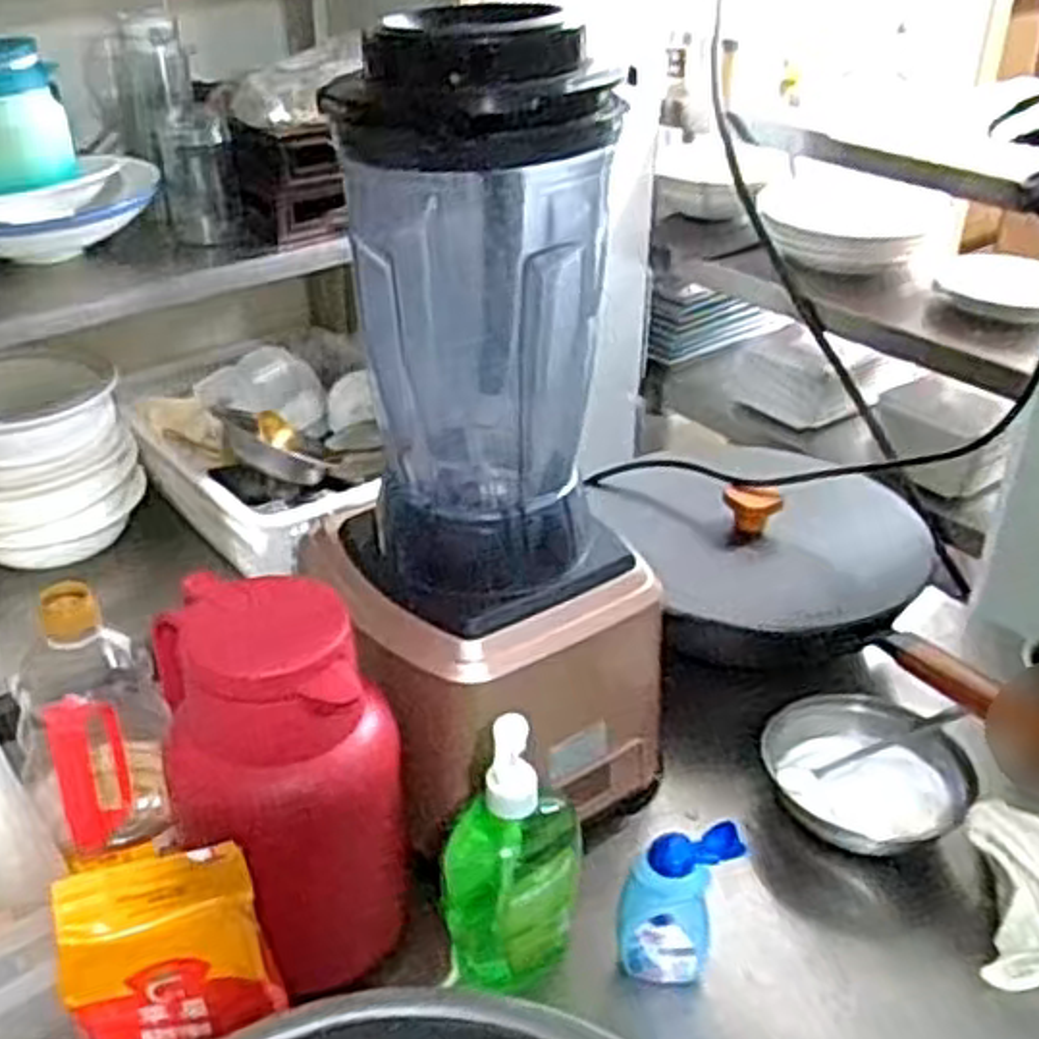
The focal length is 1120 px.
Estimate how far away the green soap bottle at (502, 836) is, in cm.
66.9
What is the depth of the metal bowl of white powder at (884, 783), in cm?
78.4
